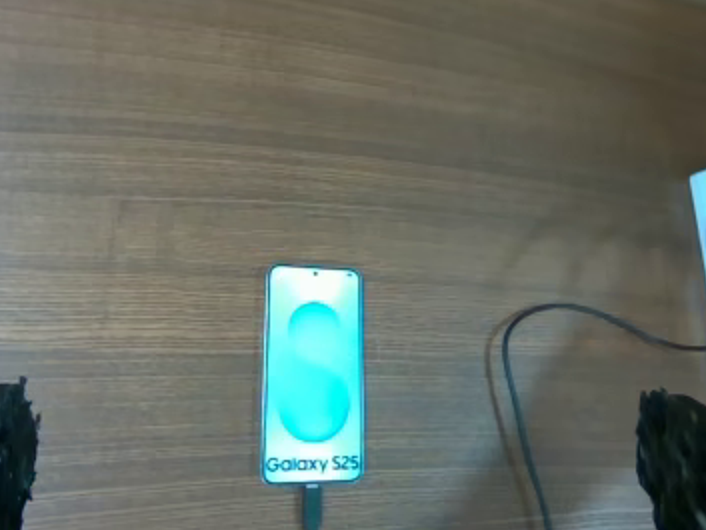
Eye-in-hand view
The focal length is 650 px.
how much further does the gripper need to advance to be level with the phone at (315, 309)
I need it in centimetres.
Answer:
Approximately 31.0 cm.
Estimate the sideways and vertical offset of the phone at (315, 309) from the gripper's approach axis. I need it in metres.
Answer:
The in-plane displacement from the gripper axis to the phone at (315, 309) amounts to 0.025 m to the left and 0.206 m down.
